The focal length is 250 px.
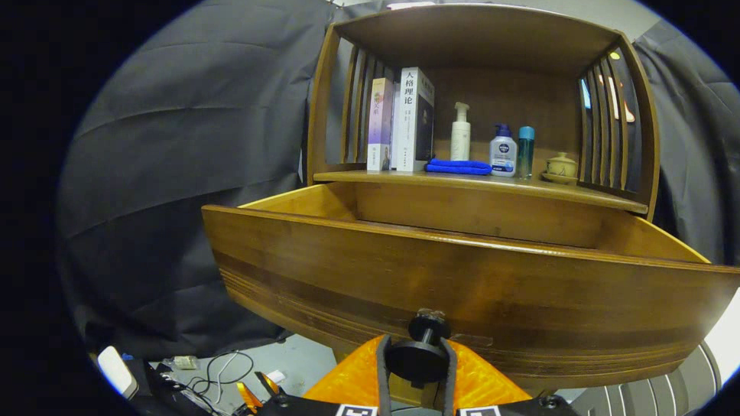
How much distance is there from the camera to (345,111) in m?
0.50

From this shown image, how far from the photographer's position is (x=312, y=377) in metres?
0.77

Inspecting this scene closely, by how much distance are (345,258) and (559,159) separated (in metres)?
0.53

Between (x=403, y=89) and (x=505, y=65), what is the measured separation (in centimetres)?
31.7

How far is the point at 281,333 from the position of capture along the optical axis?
1.01m

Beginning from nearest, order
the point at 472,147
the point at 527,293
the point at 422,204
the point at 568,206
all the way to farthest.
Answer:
1. the point at 527,293
2. the point at 568,206
3. the point at 422,204
4. the point at 472,147

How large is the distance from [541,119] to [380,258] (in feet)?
2.08

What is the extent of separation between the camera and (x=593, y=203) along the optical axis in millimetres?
234

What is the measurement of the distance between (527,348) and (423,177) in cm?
27.8

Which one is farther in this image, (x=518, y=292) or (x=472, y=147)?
(x=472, y=147)

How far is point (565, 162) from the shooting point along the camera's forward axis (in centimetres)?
41.6

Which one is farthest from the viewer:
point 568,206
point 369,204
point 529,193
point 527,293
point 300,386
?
point 300,386

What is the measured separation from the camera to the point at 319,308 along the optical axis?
0.613ft

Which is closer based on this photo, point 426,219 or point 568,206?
point 568,206

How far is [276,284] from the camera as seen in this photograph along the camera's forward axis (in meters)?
0.21

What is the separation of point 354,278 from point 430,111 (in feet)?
1.77

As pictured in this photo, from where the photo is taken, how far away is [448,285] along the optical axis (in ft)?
0.43

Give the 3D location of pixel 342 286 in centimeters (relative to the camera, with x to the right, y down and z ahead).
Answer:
(-2.1, 6.2, 16.8)

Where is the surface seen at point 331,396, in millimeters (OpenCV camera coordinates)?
(-21, 82, 70)

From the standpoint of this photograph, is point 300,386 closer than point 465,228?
No

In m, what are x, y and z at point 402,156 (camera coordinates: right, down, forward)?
(0.062, -0.122, 0.501)

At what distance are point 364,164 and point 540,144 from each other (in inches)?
17.68

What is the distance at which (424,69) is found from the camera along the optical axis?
0.62 m
